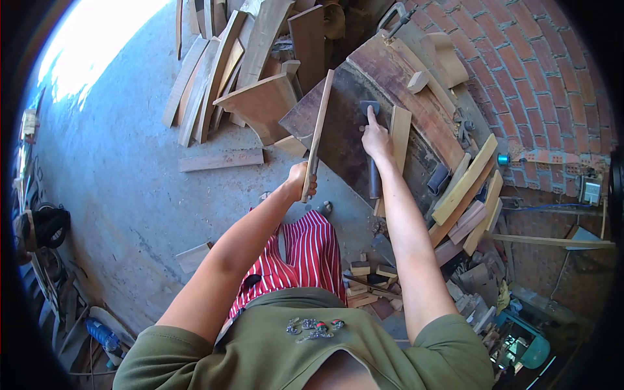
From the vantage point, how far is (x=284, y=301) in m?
0.34

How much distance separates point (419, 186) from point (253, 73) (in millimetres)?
798

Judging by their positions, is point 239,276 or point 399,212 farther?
point 399,212

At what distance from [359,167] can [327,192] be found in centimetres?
73.5

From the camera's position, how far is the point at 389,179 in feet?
1.25

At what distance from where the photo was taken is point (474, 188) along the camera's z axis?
0.58m

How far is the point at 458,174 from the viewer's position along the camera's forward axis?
1.822 ft

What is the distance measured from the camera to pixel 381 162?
40.1cm

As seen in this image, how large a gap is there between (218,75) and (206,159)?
18.73 inches

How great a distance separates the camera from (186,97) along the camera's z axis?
0.86 meters

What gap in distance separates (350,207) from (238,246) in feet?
3.66

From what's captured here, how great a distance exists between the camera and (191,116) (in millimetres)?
905

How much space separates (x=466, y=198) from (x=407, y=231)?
0.46 metres

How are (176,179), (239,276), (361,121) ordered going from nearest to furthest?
(239,276), (361,121), (176,179)

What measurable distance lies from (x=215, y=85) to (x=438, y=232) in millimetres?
1139

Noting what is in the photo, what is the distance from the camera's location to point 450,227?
58.8 cm

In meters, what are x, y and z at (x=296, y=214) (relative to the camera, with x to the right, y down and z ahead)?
(-0.138, 0.115, 1.271)

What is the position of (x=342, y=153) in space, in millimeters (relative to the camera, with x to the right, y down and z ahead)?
(65, -112, 510)

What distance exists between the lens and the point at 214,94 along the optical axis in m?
0.81

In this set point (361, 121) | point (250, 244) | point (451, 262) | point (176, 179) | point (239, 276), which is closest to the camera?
point (239, 276)

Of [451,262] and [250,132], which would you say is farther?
[250,132]

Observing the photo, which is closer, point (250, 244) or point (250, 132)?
point (250, 244)

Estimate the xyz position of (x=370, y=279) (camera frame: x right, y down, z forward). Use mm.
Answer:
(392, 615, 1364)
